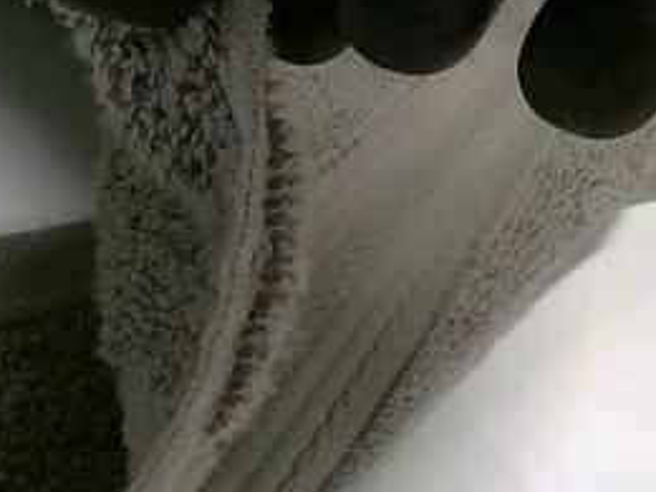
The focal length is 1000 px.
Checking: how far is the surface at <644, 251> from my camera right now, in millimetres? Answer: 294 millimetres
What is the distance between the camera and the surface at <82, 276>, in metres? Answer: 0.17 metres
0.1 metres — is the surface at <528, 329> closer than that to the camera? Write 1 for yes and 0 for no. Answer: 0
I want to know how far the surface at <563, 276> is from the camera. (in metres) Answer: 0.26 metres
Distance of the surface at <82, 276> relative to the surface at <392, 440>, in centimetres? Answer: 7 centimetres
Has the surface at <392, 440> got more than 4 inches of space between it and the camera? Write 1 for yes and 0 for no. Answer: 1
